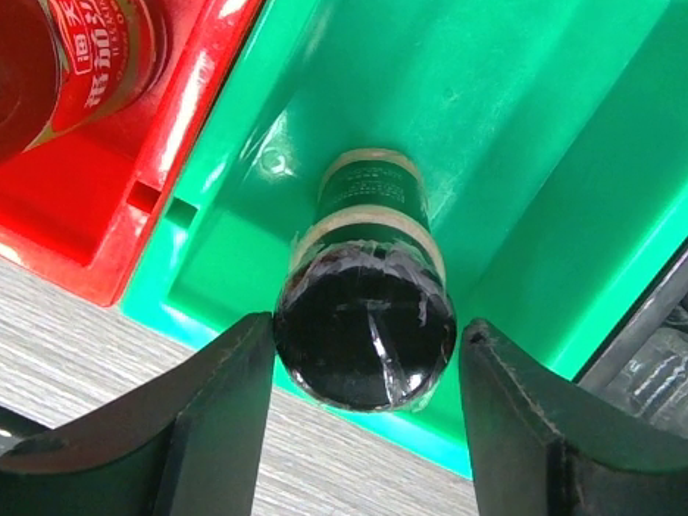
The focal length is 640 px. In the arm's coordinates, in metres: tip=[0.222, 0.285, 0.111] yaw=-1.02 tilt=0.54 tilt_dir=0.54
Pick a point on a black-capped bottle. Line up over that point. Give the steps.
Black-capped bottle: pixel (366, 315)
Where the gripper would land: (361, 330)
Gap right in the image ≈ 0.001 m
Gap up in the image ≈ 0.011 m
Image right, in the arm's axes = (cos(yaw), sin(yaw)) = (cos(-1.02), sin(-1.02)) = (0.523, -0.852)
Image up, in the arm's axes = (-sin(yaw), cos(yaw)) = (0.852, 0.523)
Move = gap right * image right + gap up * image up = 0.001 * (0.523, -0.852) + 0.011 * (0.852, 0.523) = (0.010, 0.005) m
Goal = tip + move = (0.222, 0.285) + (0.010, 0.005) = (0.232, 0.290) m
Length of the move = sqrt(0.010^2 + 0.005^2) = 0.011 m
Lined up already (within 0.02 m)? 0.011 < 0.02, so yes
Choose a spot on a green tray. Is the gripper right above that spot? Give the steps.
Green tray: pixel (544, 38)
Where the gripper would land: (361, 330)
Gap right in the image ≈ 0.063 m
Gap up in the image ≈ 0.065 m
Image right, in the arm's axes = (cos(yaw), sin(yaw)) = (cos(-1.02), sin(-1.02)) = (0.523, -0.852)
Image up, in the arm's axes = (-sin(yaw), cos(yaw)) = (0.852, 0.523)
Move = gap right * image right + gap up * image up = 0.063 * (0.523, -0.852) + 0.065 * (0.852, 0.523) = (0.088, -0.020) m
Goal = tip + move = (0.222, 0.285) + (0.088, -0.020) = (0.310, 0.265) m
Length of the move = sqrt(0.088^2 + (-0.020)^2) = 0.090 m
Lined up (within 0.02 m)? 0.090 >= 0.02, so no
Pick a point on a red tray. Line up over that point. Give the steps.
Red tray: pixel (59, 209)
Where the gripper would land: (361, 330)
Gap right in the image ≈ -0.085 m
Gap up in the image ≈ 0.020 m
Image right, in the arm's axes = (cos(yaw), sin(yaw)) = (cos(-1.02), sin(-1.02)) = (0.523, -0.852)
Image up, in the arm's axes = (-sin(yaw), cos(yaw)) = (0.852, 0.523)
Move = gap right * image right + gap up * image up = -0.085 * (0.523, -0.852) + 0.020 * (0.852, 0.523) = (-0.027, 0.083) m
Goal = tip + move = (0.222, 0.285) + (-0.027, 0.083) = (0.195, 0.368) m
Length of the move = sqrt((-0.027)^2 + 0.083^2) = 0.087 m
Lined up already (within 0.02 m)? 0.087 >= 0.02, so no
